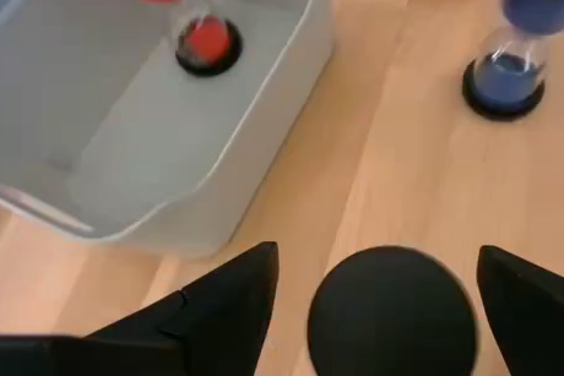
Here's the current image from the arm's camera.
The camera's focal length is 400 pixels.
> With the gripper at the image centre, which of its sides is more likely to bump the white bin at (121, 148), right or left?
left
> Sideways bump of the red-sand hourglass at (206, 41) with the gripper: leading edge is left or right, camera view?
left
